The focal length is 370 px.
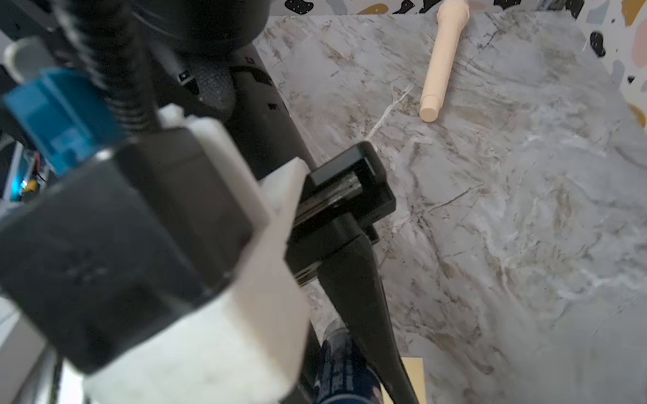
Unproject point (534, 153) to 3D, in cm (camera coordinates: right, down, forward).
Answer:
(29.3, -6.1, 50.9)

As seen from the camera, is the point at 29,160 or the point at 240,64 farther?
the point at 29,160

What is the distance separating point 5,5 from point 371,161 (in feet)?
0.520

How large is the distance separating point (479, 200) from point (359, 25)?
1.088 ft

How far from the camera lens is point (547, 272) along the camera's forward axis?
419mm

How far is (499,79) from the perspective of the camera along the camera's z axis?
1.895 feet

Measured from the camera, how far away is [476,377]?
13.94 inches

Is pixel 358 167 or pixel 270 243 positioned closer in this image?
pixel 270 243

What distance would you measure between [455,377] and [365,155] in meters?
0.309

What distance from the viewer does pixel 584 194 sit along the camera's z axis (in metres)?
0.480

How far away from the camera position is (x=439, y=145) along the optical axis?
50.2 cm

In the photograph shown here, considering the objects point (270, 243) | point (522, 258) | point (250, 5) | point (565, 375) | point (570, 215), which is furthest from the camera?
point (570, 215)

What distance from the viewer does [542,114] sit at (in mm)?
547

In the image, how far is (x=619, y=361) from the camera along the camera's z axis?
373 mm

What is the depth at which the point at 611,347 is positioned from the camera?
0.380 metres

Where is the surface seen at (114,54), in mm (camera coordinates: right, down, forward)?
(-34, -22, 64)

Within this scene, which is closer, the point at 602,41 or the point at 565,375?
the point at 565,375

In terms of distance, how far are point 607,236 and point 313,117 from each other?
1.316 feet

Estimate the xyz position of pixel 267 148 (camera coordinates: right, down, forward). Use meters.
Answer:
(-0.022, -0.019, 0.150)

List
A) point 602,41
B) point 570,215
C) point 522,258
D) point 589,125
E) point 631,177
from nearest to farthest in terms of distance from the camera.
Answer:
point 522,258
point 570,215
point 631,177
point 589,125
point 602,41

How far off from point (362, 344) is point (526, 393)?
1.052 feet

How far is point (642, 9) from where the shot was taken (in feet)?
1.872

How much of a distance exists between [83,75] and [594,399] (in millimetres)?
473
